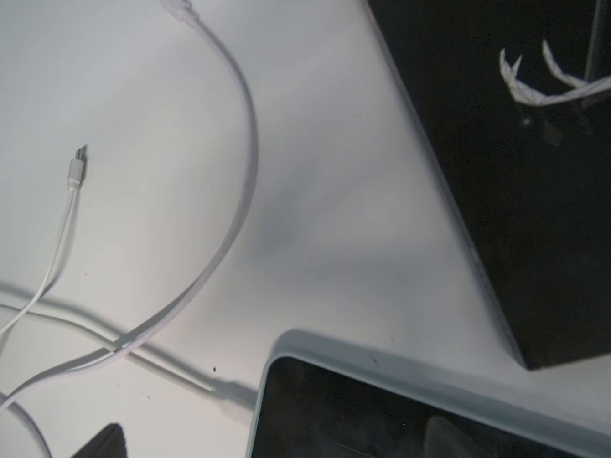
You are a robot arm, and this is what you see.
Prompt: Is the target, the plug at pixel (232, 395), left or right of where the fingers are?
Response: left

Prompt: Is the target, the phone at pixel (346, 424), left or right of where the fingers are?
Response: right

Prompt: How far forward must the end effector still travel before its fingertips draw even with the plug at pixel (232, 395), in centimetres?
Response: 5.3 cm

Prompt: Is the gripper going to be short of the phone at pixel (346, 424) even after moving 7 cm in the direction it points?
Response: no

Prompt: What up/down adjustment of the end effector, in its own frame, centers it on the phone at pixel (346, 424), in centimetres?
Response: down: 3.7 cm

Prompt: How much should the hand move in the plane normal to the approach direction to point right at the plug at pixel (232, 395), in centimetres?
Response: left: 1.9 cm / down: 4.7 cm

